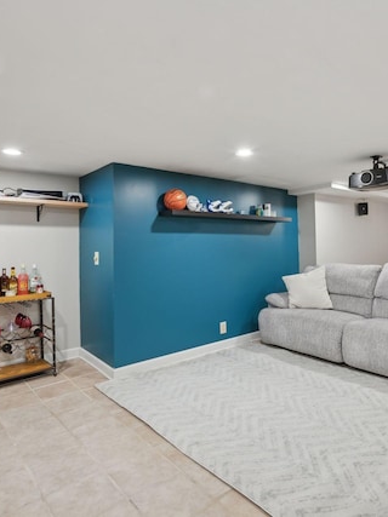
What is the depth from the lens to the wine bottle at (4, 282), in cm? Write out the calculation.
Edge pixels: (4, 267), (4, 296)
True size across the view ≈ 27.9 cm
Apparent size = 296 − 267 = 29 px
Focal length ≈ 360 px
Depth = focal length × true size ÷ apparent size = 360 × 27.9 ÷ 29 = 346.3 cm
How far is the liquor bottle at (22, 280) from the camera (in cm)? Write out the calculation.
Edge pixels: (23, 265), (23, 294)
True size across the view ≈ 29.7 cm
Apparent size = 294 − 265 = 29 px
Depth = focal length × true size ÷ apparent size = 360 × 29.7 ÷ 29 = 368.7 cm
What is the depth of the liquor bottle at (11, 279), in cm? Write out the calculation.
Edge pixels: (14, 266), (11, 296)
True size across the view ≈ 28.8 cm
Apparent size = √((14 − 11)² + (296 − 266)²) = 30 px
Depth = focal length × true size ÷ apparent size = 360 × 28.8 ÷ 30 = 345.6 cm
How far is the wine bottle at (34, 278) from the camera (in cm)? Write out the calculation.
Edge pixels: (33, 264), (33, 293)
True size across the view ≈ 29.3 cm
Apparent size = 293 − 264 = 29 px
Depth = focal length × true size ÷ apparent size = 360 × 29.3 ÷ 29 = 363.7 cm
